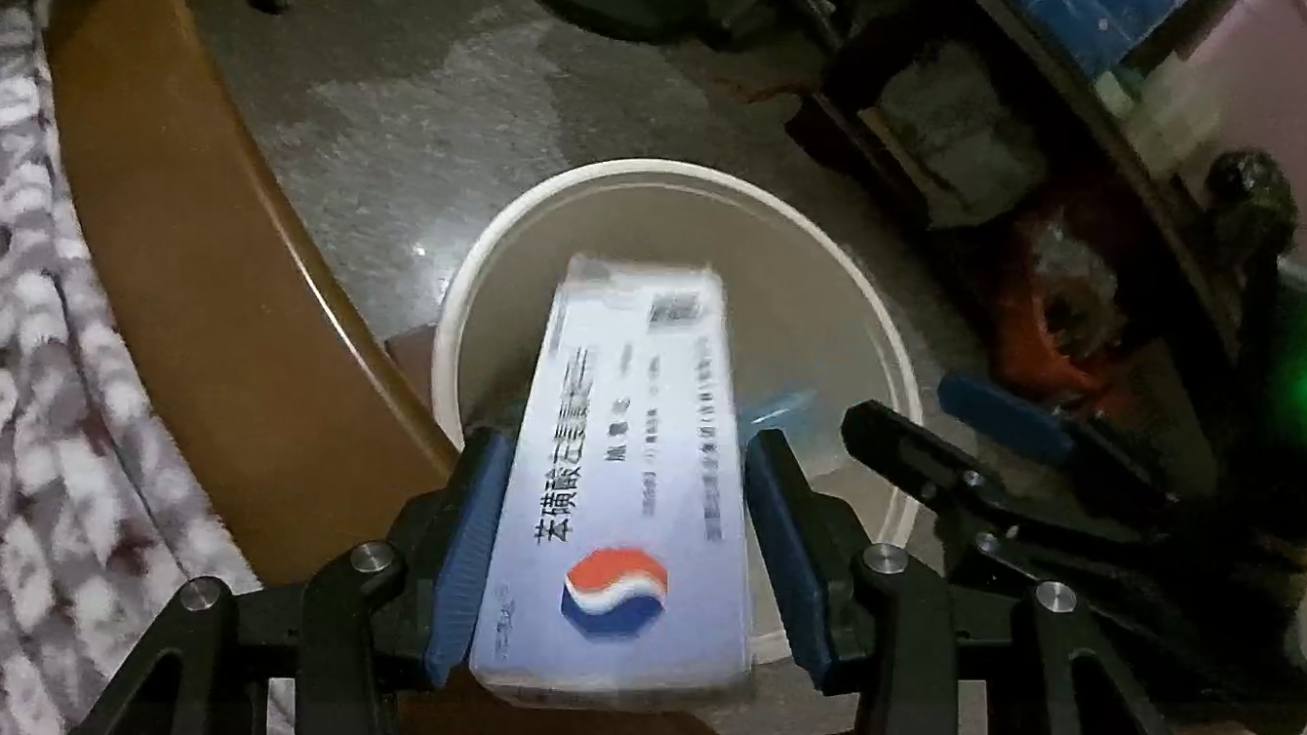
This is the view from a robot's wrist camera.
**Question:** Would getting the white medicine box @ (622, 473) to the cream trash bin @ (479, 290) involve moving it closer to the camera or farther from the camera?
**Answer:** farther

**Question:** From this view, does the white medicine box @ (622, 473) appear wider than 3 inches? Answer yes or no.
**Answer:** No

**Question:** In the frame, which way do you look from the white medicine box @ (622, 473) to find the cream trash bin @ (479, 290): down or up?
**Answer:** up

